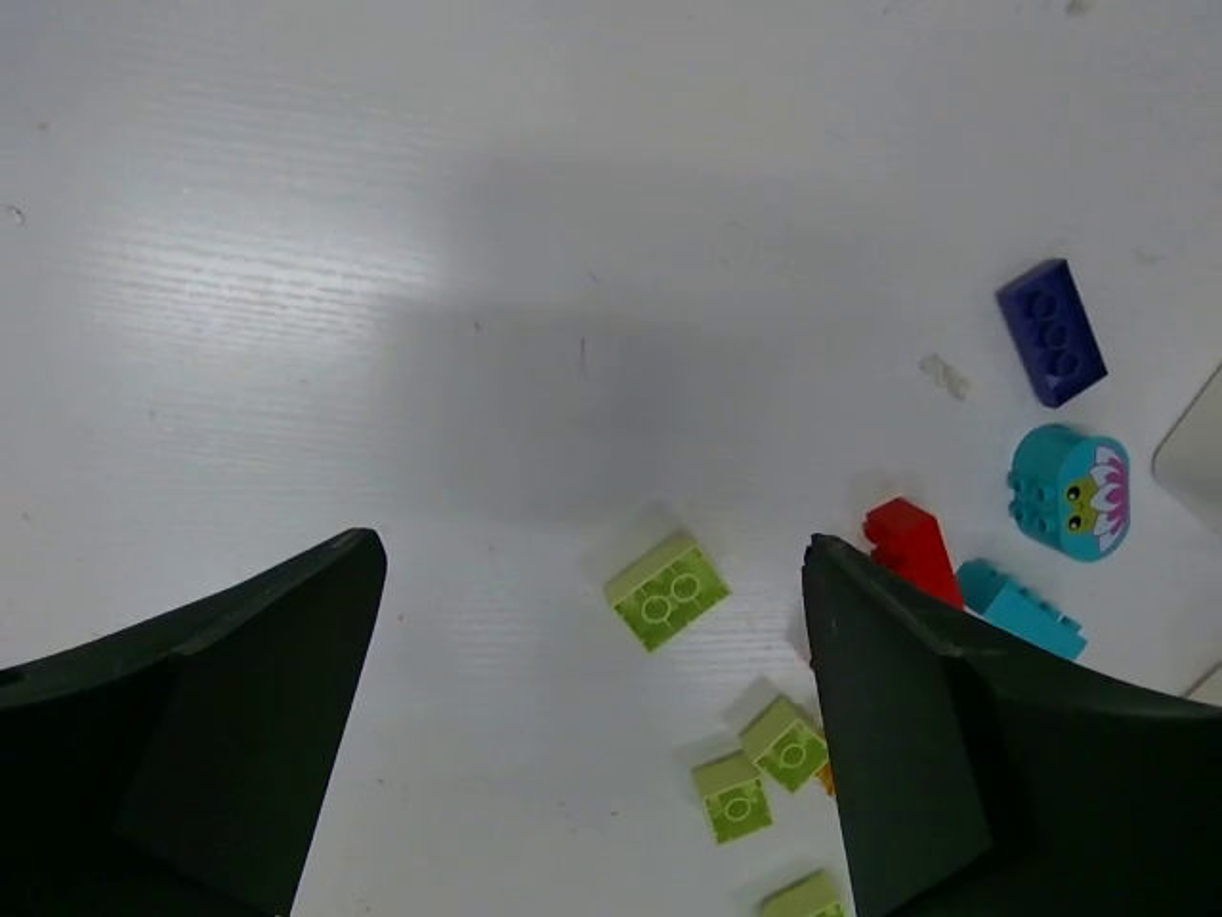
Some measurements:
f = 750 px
[request] Which would a vertical shutter slit moving right-to-left across the frame expose first, the purple brick at (x=1051, y=331) or the lime brick at (x=667, y=593)?
[reply] the purple brick
[request] The purple brick at (x=1051, y=331) would fall on which page of a book spread, right or left, if the image is printed as-is?
[reply] right
[request] After applying np.flipud to the image, which would appear lower, the purple brick at (x=1051, y=331) or the lime brick at (x=667, y=593)?
[reply] the purple brick
